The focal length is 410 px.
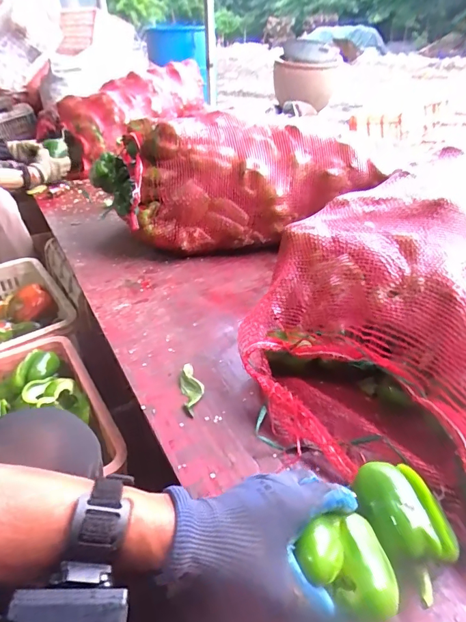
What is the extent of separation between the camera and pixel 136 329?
0.71m

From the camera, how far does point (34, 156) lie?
51.00 inches

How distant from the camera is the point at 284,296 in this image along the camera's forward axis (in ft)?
1.93

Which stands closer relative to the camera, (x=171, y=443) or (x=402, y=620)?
(x=402, y=620)

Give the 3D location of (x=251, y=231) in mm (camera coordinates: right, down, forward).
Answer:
(42, -177, 920)

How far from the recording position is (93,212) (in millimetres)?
1148

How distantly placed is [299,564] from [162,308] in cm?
53.1

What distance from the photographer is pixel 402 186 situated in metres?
0.68

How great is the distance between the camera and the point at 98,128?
57.30 inches

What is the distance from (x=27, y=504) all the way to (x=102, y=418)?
14.08 inches

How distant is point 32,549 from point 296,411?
1.074 feet

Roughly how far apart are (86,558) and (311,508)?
0.16 m

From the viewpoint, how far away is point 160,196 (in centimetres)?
87.7

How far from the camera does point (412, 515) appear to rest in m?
0.38

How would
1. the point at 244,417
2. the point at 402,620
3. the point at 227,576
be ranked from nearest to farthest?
1. the point at 227,576
2. the point at 402,620
3. the point at 244,417

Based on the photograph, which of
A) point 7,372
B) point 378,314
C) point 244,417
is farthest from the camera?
point 7,372

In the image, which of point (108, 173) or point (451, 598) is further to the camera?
point (108, 173)

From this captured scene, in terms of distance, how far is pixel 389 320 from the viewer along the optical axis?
1.615ft

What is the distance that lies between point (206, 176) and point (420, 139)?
94.4 cm

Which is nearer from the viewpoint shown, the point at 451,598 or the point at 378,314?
the point at 451,598

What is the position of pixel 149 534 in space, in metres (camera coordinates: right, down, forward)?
(-0.056, 0.151, 0.279)

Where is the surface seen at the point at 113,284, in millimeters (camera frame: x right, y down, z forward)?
(-239, -53, 830)

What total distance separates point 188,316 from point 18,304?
46.5 centimetres
